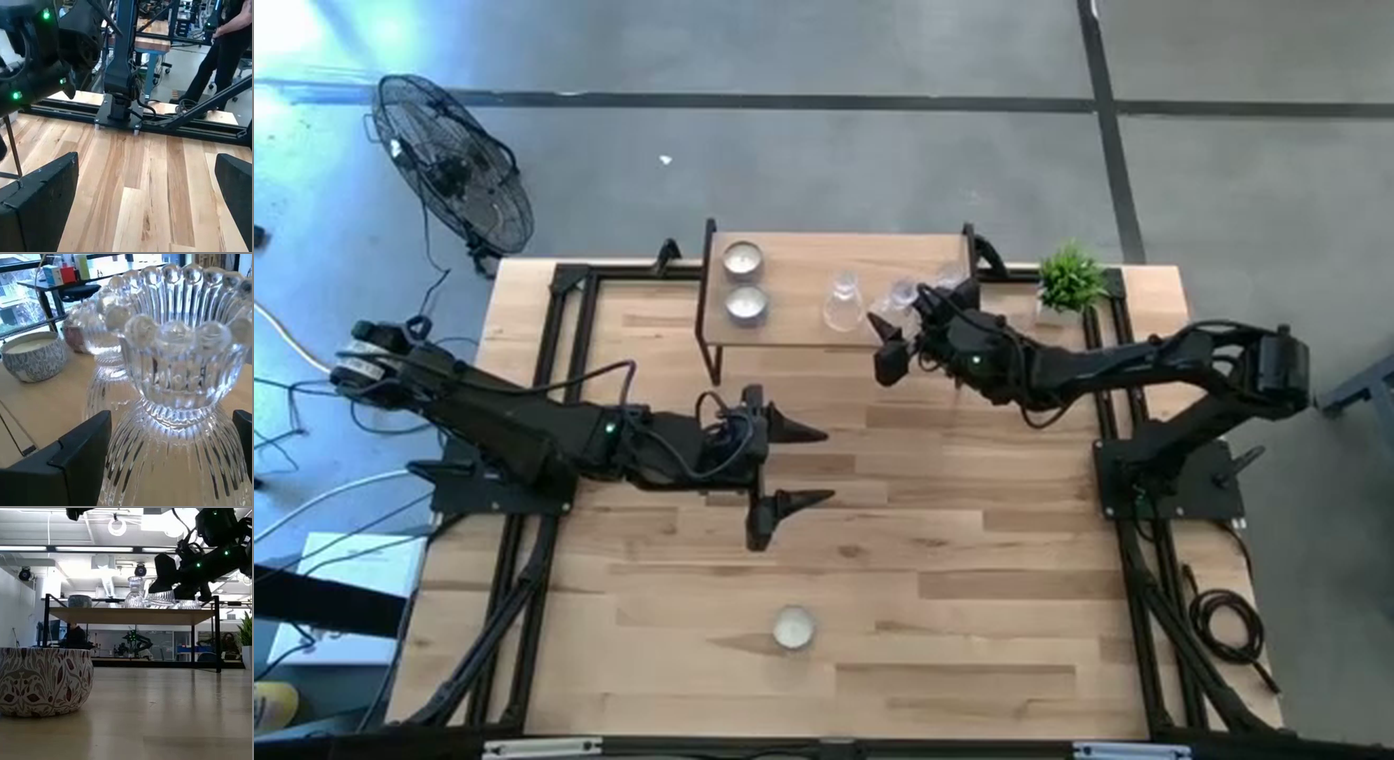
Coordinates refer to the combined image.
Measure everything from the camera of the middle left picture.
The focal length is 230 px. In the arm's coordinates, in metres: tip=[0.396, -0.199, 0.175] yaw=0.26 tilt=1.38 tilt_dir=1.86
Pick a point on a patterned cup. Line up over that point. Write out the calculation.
Patterned cup: pixel (32, 359)
Spot straight below the gripper: (181, 478)
Offset right in the image ≈ -0.133 m
Offset up in the image ≈ 0.115 m
Image right, in the arm's axes = (cos(yaw), sin(yaw)) = (cos(0.26), sin(0.26)) = (0.966, 0.257)
Image up, in the arm's axes = (-sin(yaw), cos(yaw)) = (-0.257, 0.966)
Move = offset right · image right + offset up · image up = -0.133 · (0.966, 0.257) + 0.115 · (-0.257, 0.966) = (-0.158, 0.077) m
Target = tip + move = (0.396, -0.199) + (-0.158, 0.077) = (0.238, -0.122) m
Distance to move = √((-0.158)² + 0.077²) = 0.176 m
Lined up before the move (within 0.02 m)? 0.176 ≥ 0.02, so no
